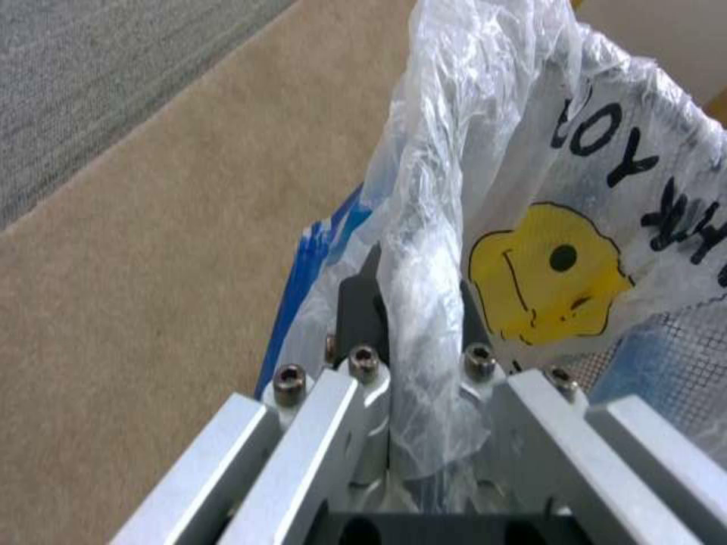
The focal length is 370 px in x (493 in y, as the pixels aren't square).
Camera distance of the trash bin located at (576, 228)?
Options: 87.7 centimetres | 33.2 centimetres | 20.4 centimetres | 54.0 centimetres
20.4 centimetres
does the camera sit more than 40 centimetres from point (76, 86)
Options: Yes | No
Yes
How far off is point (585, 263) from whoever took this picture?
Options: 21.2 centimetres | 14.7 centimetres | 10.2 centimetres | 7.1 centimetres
21.2 centimetres
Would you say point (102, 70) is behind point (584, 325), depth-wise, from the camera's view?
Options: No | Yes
Yes
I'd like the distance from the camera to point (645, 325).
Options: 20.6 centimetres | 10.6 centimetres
20.6 centimetres
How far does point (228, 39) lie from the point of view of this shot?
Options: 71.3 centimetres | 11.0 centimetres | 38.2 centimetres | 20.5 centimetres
71.3 centimetres
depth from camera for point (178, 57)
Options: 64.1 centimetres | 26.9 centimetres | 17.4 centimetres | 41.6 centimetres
64.1 centimetres
